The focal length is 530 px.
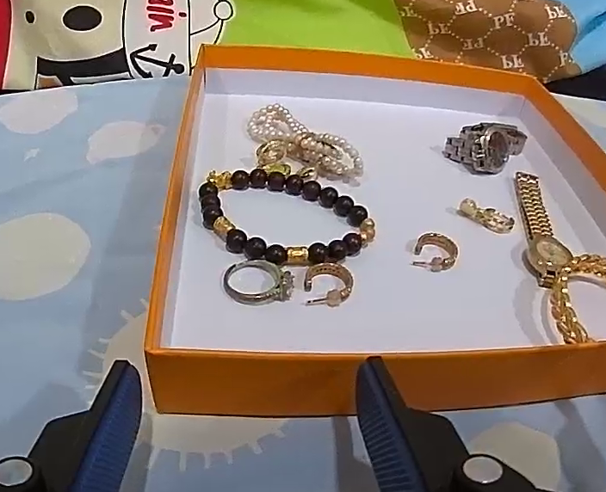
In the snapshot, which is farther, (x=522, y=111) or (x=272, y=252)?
(x=522, y=111)

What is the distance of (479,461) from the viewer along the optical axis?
7.7 centimetres

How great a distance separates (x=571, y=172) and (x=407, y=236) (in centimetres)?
12.0

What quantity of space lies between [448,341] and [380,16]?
29.8 centimetres

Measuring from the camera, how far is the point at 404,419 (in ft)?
0.303

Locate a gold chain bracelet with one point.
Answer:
[590, 295]

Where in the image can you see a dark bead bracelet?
(285,213)

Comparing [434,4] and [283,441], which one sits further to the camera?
[434,4]

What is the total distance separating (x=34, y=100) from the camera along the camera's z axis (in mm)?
270

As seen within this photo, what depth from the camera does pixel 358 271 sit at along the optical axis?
202 mm

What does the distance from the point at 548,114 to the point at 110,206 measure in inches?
9.72

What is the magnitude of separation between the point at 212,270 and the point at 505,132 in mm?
188

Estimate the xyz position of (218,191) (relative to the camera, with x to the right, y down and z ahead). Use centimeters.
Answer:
(-3.6, -2.4, 22.6)

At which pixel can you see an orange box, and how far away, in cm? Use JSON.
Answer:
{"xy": [303, 384], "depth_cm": 13.9}

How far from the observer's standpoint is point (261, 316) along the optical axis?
17.9 cm

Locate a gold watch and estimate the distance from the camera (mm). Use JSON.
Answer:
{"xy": [538, 224], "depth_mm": 231}

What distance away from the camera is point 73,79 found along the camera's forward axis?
0.321 metres

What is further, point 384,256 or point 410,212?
point 410,212

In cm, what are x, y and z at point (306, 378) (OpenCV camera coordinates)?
(0.1, 3.5, 13.7)

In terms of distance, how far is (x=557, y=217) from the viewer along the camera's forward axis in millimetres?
244

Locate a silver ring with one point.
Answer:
(256, 285)

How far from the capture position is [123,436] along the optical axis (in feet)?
0.320

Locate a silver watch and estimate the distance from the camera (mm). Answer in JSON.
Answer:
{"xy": [485, 144], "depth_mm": 257}
